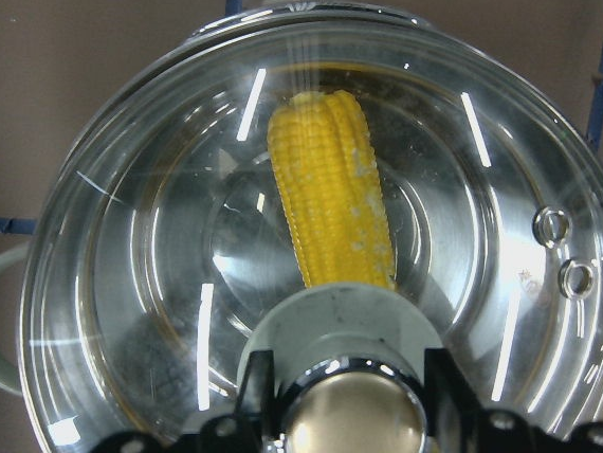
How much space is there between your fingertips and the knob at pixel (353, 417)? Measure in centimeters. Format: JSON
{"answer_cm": 2.6}
